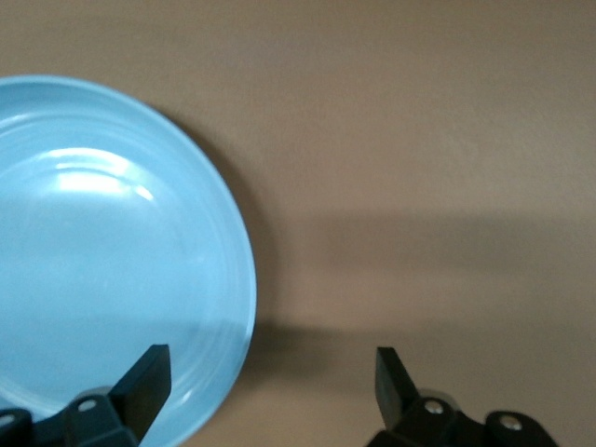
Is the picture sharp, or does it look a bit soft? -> A bit soft and grainy
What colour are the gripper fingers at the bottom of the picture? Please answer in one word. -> Black
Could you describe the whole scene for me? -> A shiny light blue plate, or shallow dish, sits on a plain tan surface and is cut off by the left edge of the photo. Two black gripper fingers with visible screws reach in from the bottom. Soft shadows fall across the surface to the right of the dish, and the rest of it is empty.
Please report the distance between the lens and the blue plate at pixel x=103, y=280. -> 19.2 cm
